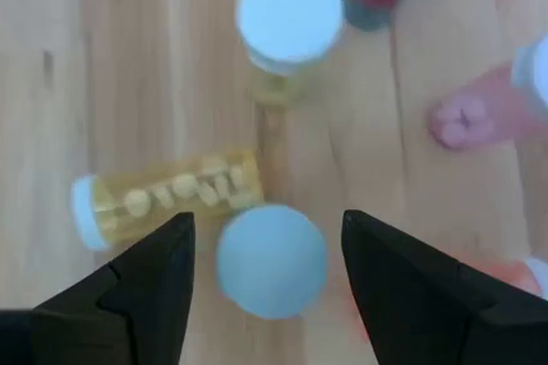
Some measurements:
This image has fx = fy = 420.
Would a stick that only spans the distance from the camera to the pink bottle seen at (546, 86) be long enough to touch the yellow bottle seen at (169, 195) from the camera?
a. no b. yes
a.

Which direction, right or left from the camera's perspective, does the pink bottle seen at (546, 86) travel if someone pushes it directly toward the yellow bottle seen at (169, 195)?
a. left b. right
a.

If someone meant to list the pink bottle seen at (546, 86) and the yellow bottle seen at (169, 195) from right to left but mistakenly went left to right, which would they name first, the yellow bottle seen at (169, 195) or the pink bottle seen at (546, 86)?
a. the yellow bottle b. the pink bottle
a.

